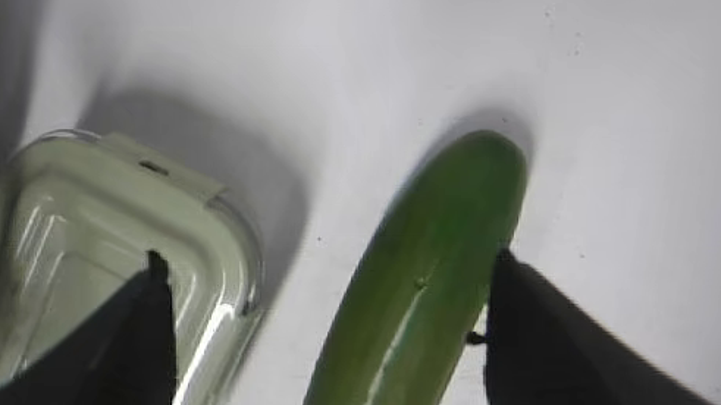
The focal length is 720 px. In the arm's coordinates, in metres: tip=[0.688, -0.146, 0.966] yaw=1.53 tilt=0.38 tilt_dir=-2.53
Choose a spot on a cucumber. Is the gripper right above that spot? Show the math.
Cucumber: at (413, 325)
Where the gripper would land: (413, 187)
Gap right in the image ≈ 0.002 m
Gap up in the image ≈ -0.046 m
Image right, in the arm's axes = (cos(yaw), sin(yaw)) = (cos(1.53), sin(1.53)) = (0.041, 0.999)
Image up, in the arm's axes = (-sin(yaw), cos(yaw)) = (-0.999, 0.041)
Move = gap right × image right + gap up × image up = 0.002 × (0.041, 0.999) + (-0.046) × (-0.999, 0.041) = (0.046, 0.000) m
Goal = tip + move = (0.688, -0.146) + (0.046, 0.000) = (0.734, -0.146) m
Length of the move = √(0.046² + 0.000²) = 0.046 m
Lined up (within 0.02 m)? 0.046 ≥ 0.02, so no
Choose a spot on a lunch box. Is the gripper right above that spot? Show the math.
Lunch box: at (55, 295)
Where the gripper would land: (413, 187)
Gap right in the image ≈ -0.125 m
Gap up in the image ≈ -0.038 m
Image right, in the arm's axes = (cos(yaw), sin(yaw)) = (cos(1.53), sin(1.53)) = (0.041, 0.999)
Image up, in the arm's axes = (-sin(yaw), cos(yaw)) = (-0.999, 0.041)
Move = gap right × image right + gap up × image up = -0.125 × (0.041, 0.999) + (-0.038) × (-0.999, 0.041) = (0.033, -0.126) m
Goal = tip + move = (0.688, -0.146) + (0.033, -0.126) = (0.721, -0.272) m
Length of the move = √(0.033² + (-0.126)²) = 0.130 m
Lined up (within 0.02 m)? 0.130 ≥ 0.02, so no
